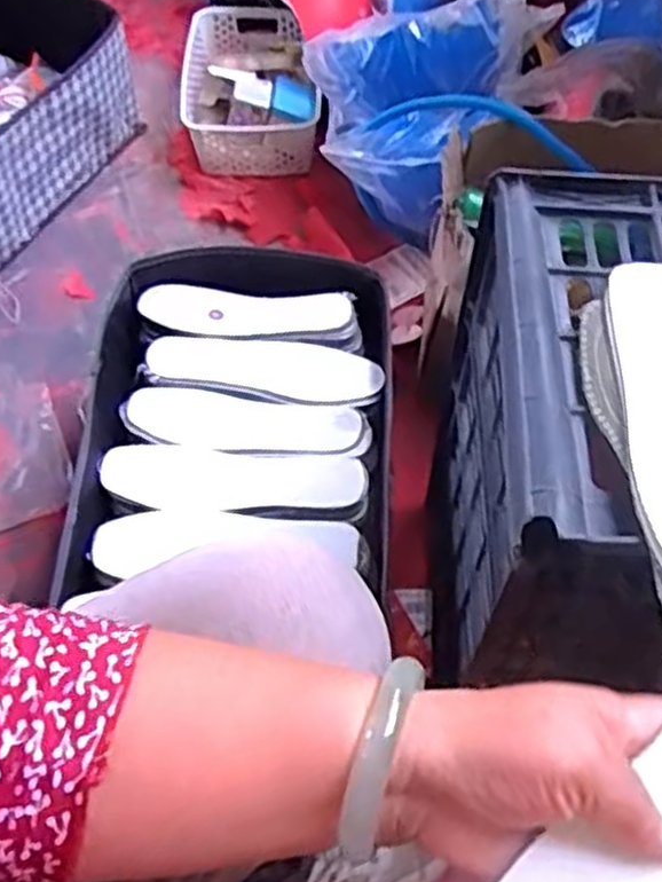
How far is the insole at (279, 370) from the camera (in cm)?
87.6
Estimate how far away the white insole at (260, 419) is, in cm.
83.4
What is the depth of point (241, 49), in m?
1.24
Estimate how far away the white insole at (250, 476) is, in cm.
78.8
